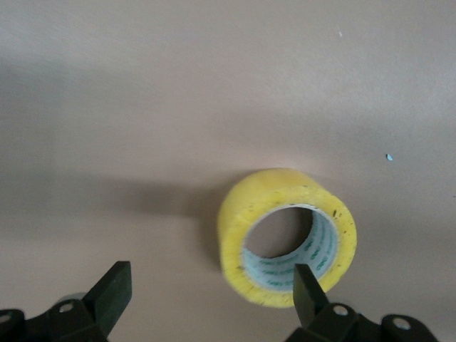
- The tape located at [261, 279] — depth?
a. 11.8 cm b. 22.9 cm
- b
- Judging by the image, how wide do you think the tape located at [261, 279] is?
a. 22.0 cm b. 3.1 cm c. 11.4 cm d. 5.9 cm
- c
